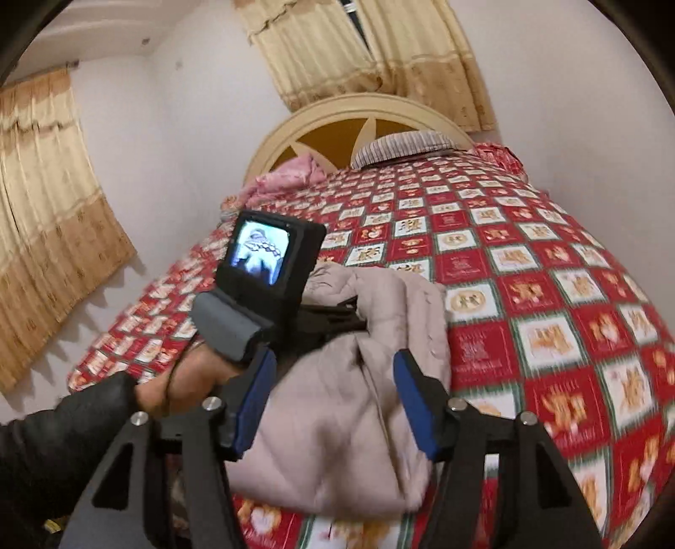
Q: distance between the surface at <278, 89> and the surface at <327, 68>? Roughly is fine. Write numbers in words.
thirty-nine centimetres
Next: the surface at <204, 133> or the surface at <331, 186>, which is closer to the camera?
the surface at <331, 186>
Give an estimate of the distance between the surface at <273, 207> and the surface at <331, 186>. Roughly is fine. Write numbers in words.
thirty-two centimetres
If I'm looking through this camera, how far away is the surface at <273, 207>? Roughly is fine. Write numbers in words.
one hundred twenty-eight centimetres
